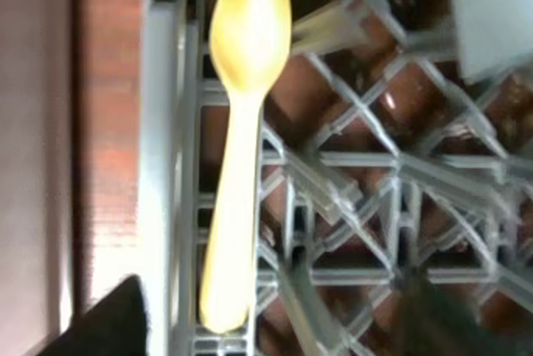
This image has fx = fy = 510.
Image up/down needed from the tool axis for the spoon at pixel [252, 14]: Up
